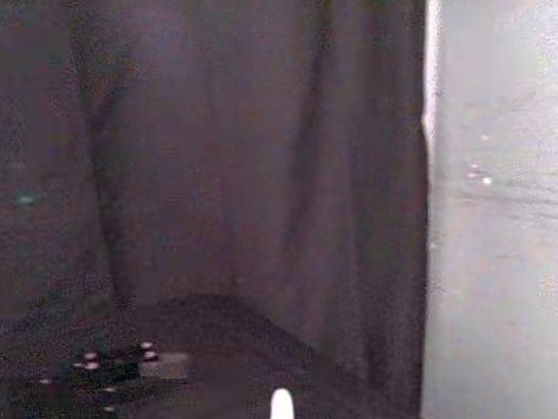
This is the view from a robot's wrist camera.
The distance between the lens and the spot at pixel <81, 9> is 70.6 centimetres.
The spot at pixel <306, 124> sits 83.7 centimetres from the camera.
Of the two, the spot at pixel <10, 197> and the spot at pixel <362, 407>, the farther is the spot at pixel <10, 197>.
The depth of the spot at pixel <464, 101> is 80.2 centimetres.
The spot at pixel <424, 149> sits 83.6 centimetres from the camera.
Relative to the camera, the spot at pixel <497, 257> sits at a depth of 78.7 centimetres.
